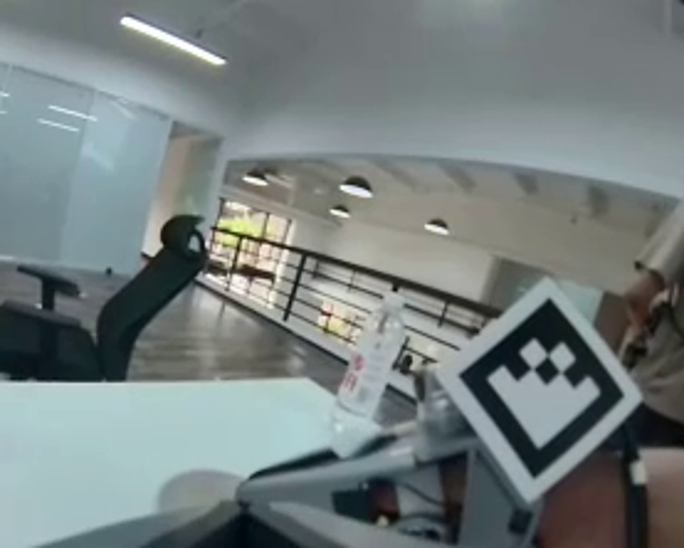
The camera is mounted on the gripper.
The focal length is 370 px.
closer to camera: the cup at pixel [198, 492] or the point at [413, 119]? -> the cup at pixel [198, 492]
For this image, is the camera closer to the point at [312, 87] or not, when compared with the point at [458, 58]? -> no
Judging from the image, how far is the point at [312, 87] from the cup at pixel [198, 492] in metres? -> approximately 4.53m
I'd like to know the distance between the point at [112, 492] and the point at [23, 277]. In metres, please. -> approximately 3.77m
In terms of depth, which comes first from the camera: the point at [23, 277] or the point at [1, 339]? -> the point at [1, 339]
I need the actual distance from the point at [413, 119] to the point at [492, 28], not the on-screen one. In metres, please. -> approximately 1.03m
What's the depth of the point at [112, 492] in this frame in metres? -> approximately 0.24m
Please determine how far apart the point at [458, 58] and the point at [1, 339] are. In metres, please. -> approximately 3.72m
